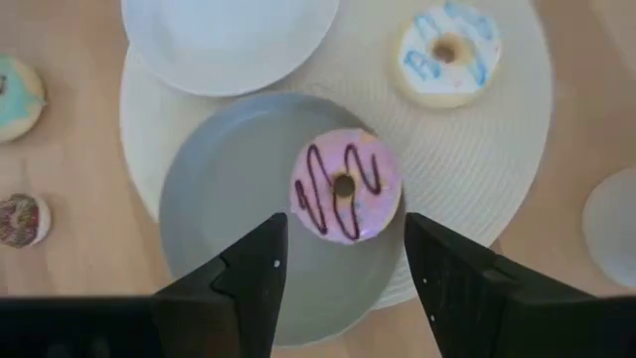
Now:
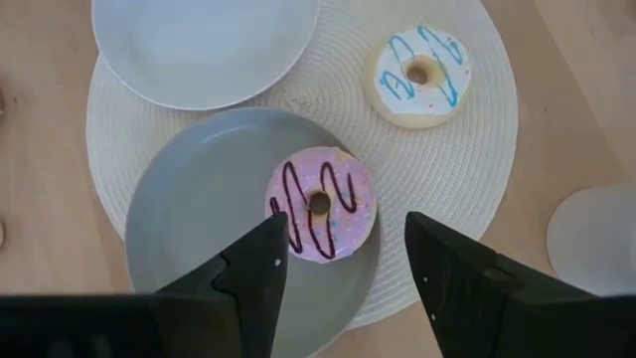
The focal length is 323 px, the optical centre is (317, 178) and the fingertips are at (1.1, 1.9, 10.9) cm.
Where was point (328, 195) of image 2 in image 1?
[352, 177]
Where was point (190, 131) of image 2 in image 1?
[215, 117]
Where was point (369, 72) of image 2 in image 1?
[393, 52]
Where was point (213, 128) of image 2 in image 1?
[238, 113]
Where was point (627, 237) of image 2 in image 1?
out of view
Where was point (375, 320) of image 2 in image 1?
[403, 300]
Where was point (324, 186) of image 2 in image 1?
[348, 168]
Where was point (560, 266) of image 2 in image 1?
[599, 251]
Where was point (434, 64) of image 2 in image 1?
[462, 41]
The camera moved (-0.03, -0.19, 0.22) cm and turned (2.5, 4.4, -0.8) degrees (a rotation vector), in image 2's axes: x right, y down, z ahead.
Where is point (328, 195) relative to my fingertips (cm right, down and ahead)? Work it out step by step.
In image 1: (352, 177)
Lens distortion: small
Corrected for the turn = (352, 177) rotated by (-2.5, -4.4, 0.8) degrees = (327, 191)
Shift in y = 191 − 195 = -4 px, too small to triangulate
Depth by eye ≈ 17.9 cm
Right of the camera = (x − centre x) × depth ÷ focal length = (328 − 317) × 17.9 ÷ 323 = 0.6 cm
Down from the camera = (y − centre y) × depth ÷ focal length = (195 − 178) × 17.9 ÷ 323 = 0.9 cm
Offset = (right, down, depth) − fingertips = (0.6, 0.9, 17.9) − (1.1, 1.9, 10.9) = (-0.5, -1.0, 7.0) cm
Would the fingertips close on that exact spot? no
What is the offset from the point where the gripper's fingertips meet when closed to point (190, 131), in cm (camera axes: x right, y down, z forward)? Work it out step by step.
In image 1: (215, 117)
Lens distortion: small
Corrected for the turn = (215, 117) rotated by (-2.5, -4.4, 0.8) degrees = (189, 128)
Shift in y = 128 − 131 = -3 px, too small to triangulate
Depth by eye ≈ 25.4 cm
Right of the camera = (x − centre x) × depth ÷ focal length = (190 − 317) × 25.4 ÷ 323 = -10.0 cm
Down from the camera = (y − centre y) × depth ÷ focal length = (131 − 178) × 25.4 ÷ 323 = -3.7 cm
Offset = (right, down, depth) − fingertips = (-10.0, -3.7, 25.4) − (1.1, 1.9, 10.9) = (-11.1, -5.6, 14.5) cm
Would the fingertips close on that exact spot? no
